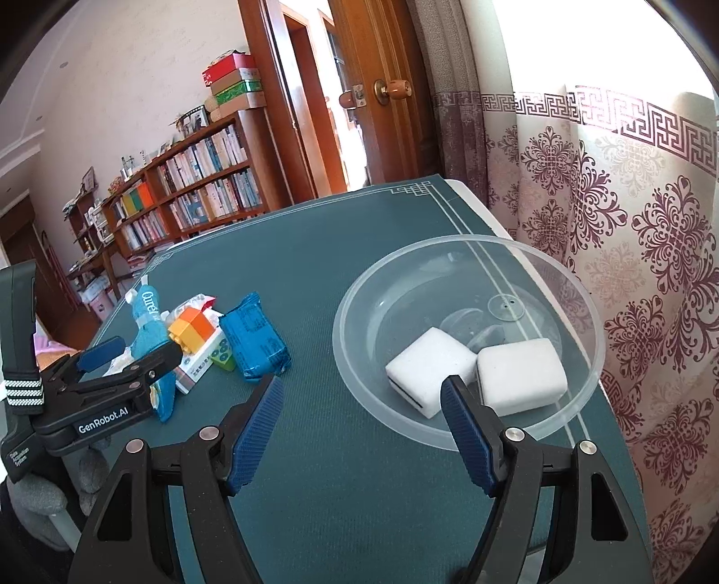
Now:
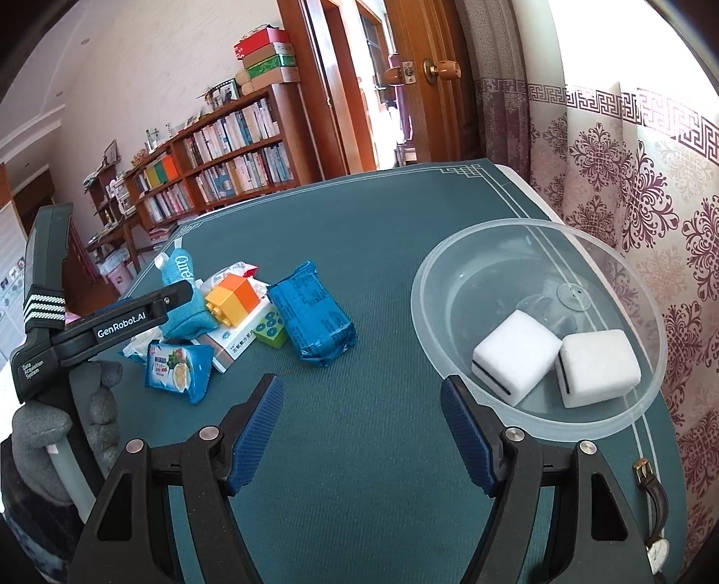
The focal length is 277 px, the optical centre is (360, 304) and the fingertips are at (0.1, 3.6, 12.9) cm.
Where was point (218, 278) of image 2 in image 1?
[180, 310]
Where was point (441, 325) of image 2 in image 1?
[364, 345]
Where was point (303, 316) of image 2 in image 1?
[246, 343]
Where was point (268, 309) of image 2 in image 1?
[221, 337]
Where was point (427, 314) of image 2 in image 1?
[345, 337]
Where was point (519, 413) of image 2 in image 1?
[418, 426]
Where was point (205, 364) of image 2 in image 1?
[170, 387]
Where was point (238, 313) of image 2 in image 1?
[196, 342]
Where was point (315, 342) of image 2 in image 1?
[256, 365]
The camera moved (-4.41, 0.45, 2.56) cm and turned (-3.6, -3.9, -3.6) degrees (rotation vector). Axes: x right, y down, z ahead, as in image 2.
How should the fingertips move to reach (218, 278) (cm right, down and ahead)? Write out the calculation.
Match in image 1: (180, 310)
Lens distortion: too large to triangulate
Estimated depth ≈ 27.6 cm
Right of the camera ≈ -15.6 cm
Down from the camera ≈ -2.8 cm
From the fingertips = (right, down, depth) − fingertips = (-15.6, -2.8, 27.6) − (0.1, 3.6, 12.9) = (-15.7, -6.4, 14.7) cm
Between the fingers? no
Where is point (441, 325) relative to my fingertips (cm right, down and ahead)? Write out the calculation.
Match in image 1: (364, 345)
Lens distortion: small
Corrected for the turn = (364, 345) rotated by (3.6, 3.9, 3.6) degrees = (381, 328)
Shift in x = 381 − 441 = -60 px
Pixels from centre = 381 − 360 = 21 px
Depth = (focal length × move right − pixels from centre × move ahead) ÷ shift = (277 × (-4.41) − 21 × 2.56) ÷ (-60) = (-1221.57 − 53.76) ÷ (-60) = -1275.33 ÷ (-60) = 21.3 cm
Right of the camera ≈ 6.4 cm
Down from the camera ≈ 1.7 cm
From the fingertips = (right, down, depth) − fingertips = (6.4, 1.7, 21.3) − (0.1, 3.6, 12.9) = (6.3, -1.9, 8.4) cm
Between the fingers? no
